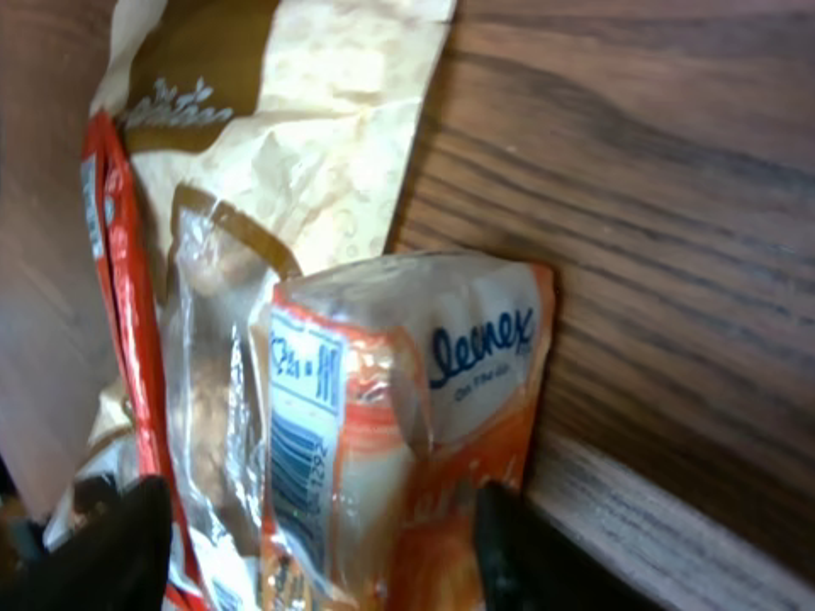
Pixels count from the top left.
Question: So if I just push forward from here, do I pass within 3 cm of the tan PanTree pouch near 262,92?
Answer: nope

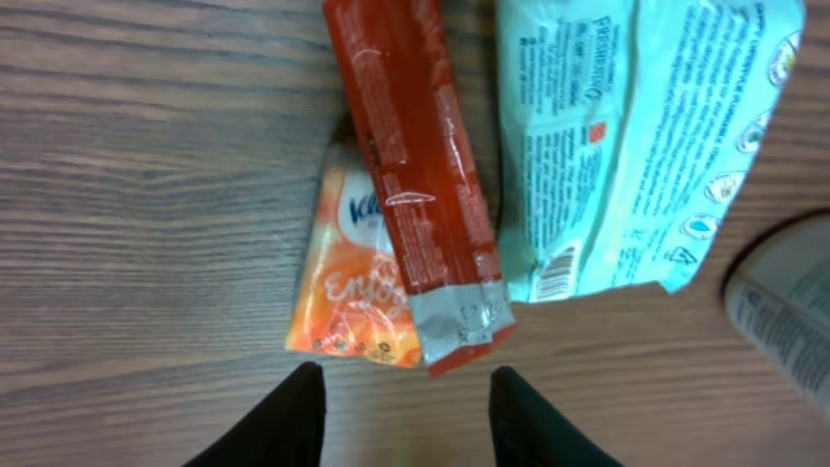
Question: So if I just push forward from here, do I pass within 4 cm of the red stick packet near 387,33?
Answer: nope

